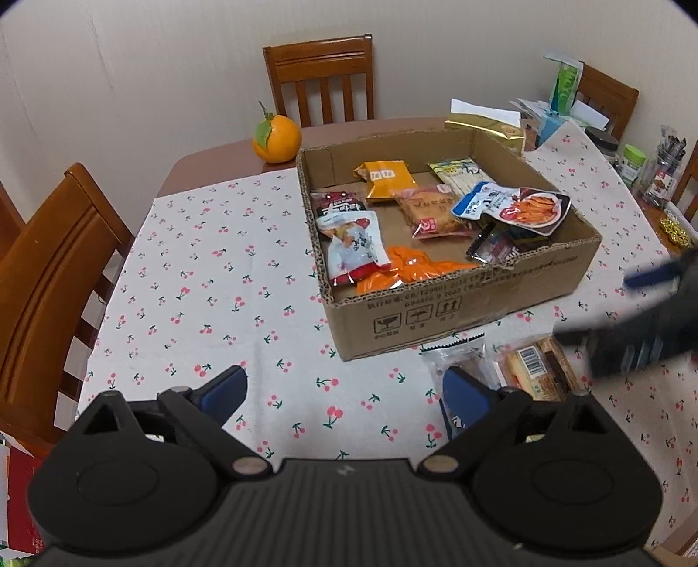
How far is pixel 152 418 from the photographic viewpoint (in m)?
0.082

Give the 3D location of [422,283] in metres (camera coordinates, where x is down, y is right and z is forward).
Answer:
(-0.006, 0.049, 0.203)

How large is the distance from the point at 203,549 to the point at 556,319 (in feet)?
1.037

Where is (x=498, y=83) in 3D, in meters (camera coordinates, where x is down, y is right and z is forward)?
(-0.889, 0.649, 1.054)

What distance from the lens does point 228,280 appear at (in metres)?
0.325

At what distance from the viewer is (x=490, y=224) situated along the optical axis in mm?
289

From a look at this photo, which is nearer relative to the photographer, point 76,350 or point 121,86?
point 76,350

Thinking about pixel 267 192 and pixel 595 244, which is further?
pixel 267 192

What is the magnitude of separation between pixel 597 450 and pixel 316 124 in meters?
1.251

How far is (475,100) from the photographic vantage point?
1.120 metres

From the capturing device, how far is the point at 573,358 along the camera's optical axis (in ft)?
0.757

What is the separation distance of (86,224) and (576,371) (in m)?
0.623

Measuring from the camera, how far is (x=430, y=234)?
0.974 feet

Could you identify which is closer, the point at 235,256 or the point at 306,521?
the point at 306,521

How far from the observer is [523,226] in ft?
0.814

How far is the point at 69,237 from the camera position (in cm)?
33.2

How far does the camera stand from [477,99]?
1.115 meters

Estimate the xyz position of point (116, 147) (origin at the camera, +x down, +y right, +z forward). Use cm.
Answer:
(-62.0, -97.1, 101.7)

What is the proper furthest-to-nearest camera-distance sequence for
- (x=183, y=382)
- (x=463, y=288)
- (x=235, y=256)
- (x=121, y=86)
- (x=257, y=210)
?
(x=121, y=86)
(x=257, y=210)
(x=235, y=256)
(x=183, y=382)
(x=463, y=288)

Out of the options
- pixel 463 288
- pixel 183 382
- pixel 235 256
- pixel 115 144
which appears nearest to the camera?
pixel 463 288

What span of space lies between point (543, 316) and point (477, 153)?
0.248m

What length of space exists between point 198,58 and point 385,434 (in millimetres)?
1265

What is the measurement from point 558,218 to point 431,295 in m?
0.157
